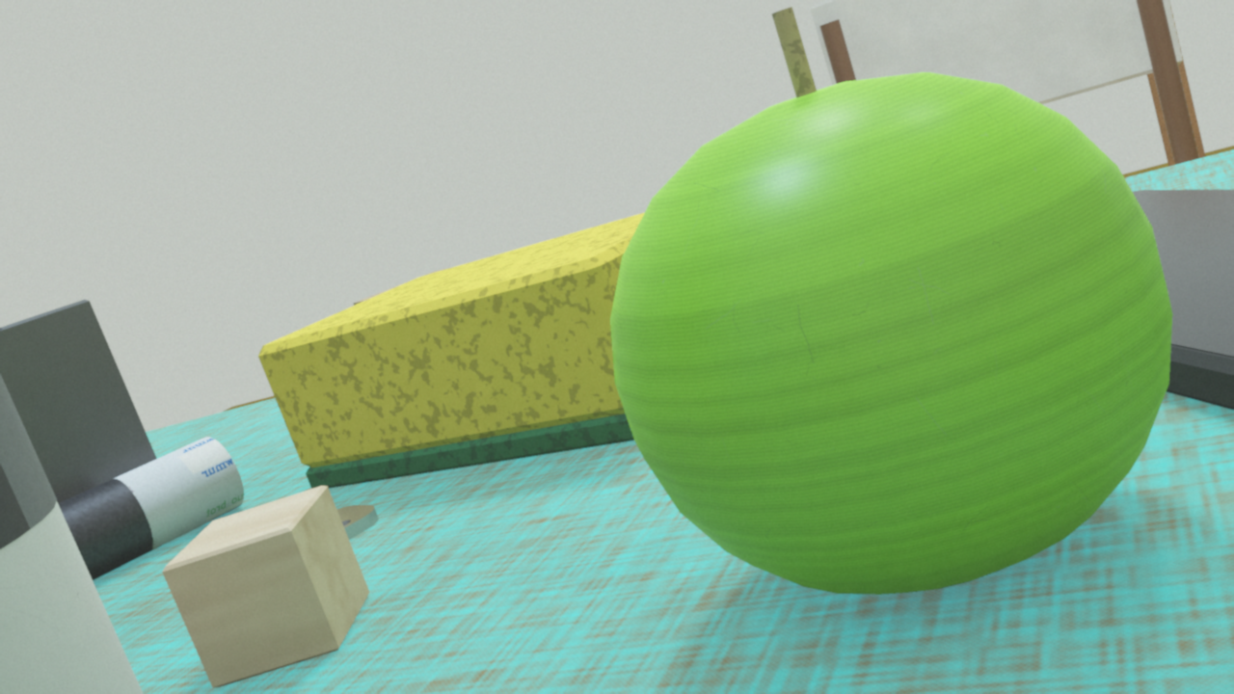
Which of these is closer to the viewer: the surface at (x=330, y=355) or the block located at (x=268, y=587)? block located at (x=268, y=587)
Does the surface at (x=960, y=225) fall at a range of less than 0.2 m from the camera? Yes.
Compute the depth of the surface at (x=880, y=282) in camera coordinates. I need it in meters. 0.108
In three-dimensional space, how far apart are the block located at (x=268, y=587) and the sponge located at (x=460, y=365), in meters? 0.089
